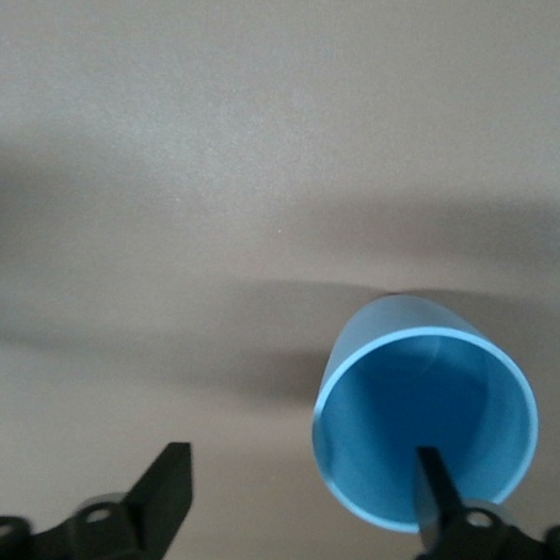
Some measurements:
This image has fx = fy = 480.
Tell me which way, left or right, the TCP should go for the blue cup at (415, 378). Right.
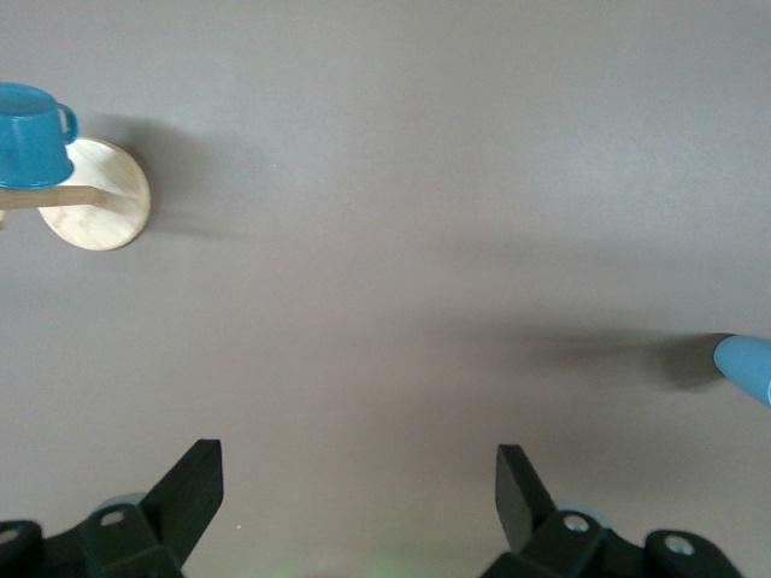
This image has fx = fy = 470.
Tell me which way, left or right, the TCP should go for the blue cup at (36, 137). Left.
